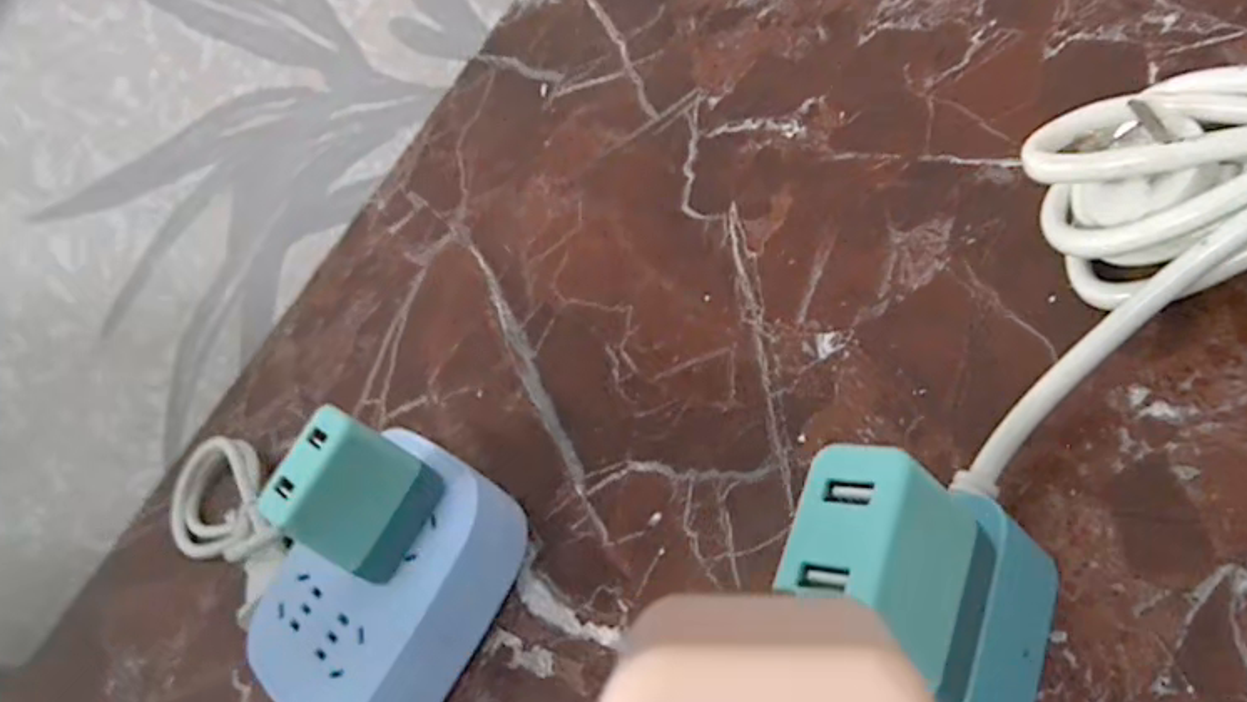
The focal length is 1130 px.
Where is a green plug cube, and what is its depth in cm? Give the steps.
Location: (350, 497)
Edges: (288, 456), (415, 536)
Apparent span = sqrt((415 - 288)**2 + (536 - 456)**2) = 150 px
True span ~ 5.0 cm
Distance = focal length * true span / apparent span = 1130 * 5.0 / 150 = 37.7 cm
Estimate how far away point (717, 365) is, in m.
0.405
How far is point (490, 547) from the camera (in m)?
0.394
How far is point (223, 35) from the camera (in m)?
0.668
